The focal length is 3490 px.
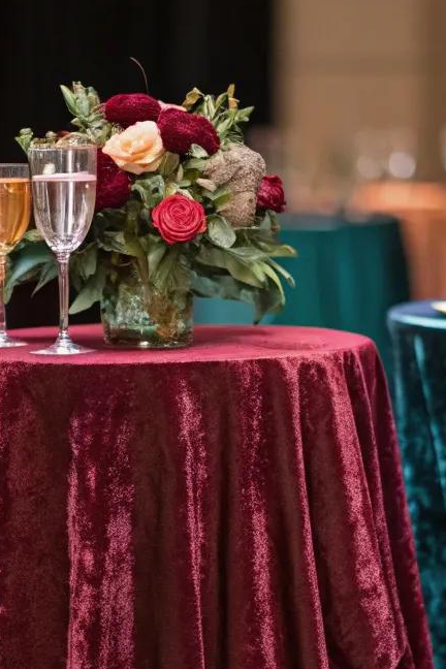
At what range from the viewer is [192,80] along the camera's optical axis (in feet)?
49.9

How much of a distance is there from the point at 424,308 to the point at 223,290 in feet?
3.94

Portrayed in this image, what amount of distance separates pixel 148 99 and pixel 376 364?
38cm

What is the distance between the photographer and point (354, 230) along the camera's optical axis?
8.86 m

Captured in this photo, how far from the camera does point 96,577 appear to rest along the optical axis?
3517 mm

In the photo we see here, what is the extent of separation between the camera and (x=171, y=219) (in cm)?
370

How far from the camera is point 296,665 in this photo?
3.61 m

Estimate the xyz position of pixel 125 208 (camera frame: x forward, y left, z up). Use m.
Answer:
(3.80, 0.11, 0.14)

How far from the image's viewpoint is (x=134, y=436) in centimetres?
350

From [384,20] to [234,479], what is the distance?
10.0 m

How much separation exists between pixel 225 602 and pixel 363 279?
5.32 meters

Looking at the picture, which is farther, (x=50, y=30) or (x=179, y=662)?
(x=50, y=30)

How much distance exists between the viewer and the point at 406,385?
465 centimetres

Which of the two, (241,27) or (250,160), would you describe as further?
(241,27)

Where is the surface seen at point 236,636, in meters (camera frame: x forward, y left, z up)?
(3.54, -0.01, -0.31)

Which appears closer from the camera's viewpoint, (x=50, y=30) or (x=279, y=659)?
(x=279, y=659)

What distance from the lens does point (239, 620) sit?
11.6 feet

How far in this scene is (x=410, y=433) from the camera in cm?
465

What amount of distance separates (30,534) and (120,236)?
0.41m

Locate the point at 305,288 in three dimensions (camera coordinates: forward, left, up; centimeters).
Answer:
(866, -20, 11)

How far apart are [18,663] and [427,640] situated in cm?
56
